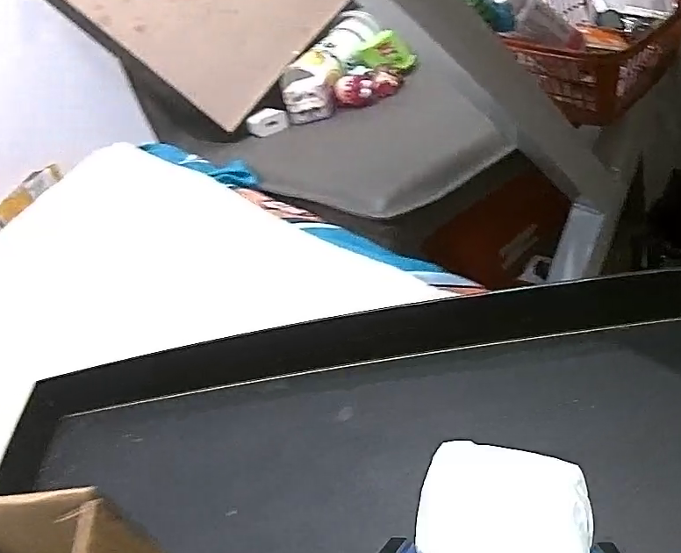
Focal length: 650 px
range the surface at 157,347 to the surface at 35,38 (cm): 140.7
range the surface at 633,489 to the surface at 146,321 (cm): 35.6
range the surface at 170,83 to the surface at 570,487 (cm): 70.0
the surface at 570,487 distance to camera (cm): 12.7
the surface at 19,184 distance from viewpoint (cm): 154.7
d_depth(the surface at 170,83, the surface at 146,321) (cm): 24.9
